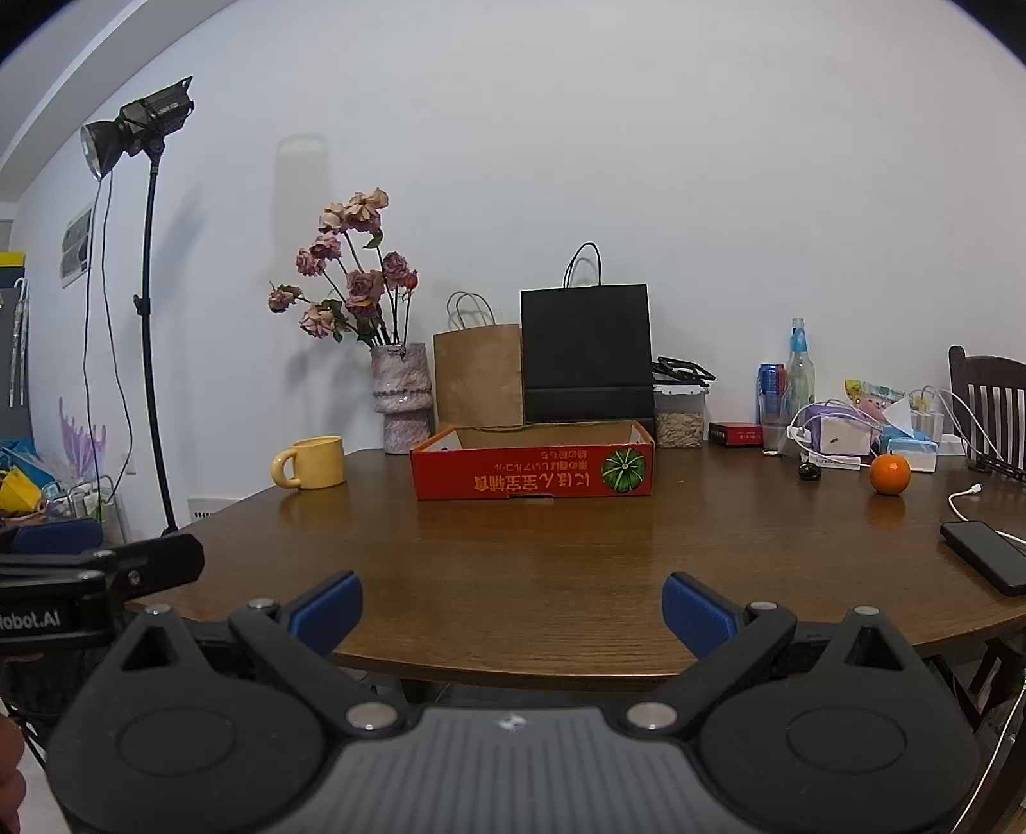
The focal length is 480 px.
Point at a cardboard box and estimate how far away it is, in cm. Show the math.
Position in the image: (553, 459)
Endpoints: (411, 466), (652, 457)
Span in pixels = √((652 − 411)² + (466 − 457)²) = 241 px
True span ≈ 32.6 cm
Distance from the camera = focal length × true span / span in pixels = 480 × 32.6 / 241 = 64.9 cm
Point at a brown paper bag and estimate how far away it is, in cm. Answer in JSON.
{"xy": [479, 383], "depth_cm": 100.3}
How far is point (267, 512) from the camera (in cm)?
64.5
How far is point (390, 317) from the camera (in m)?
1.04
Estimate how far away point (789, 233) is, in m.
0.84
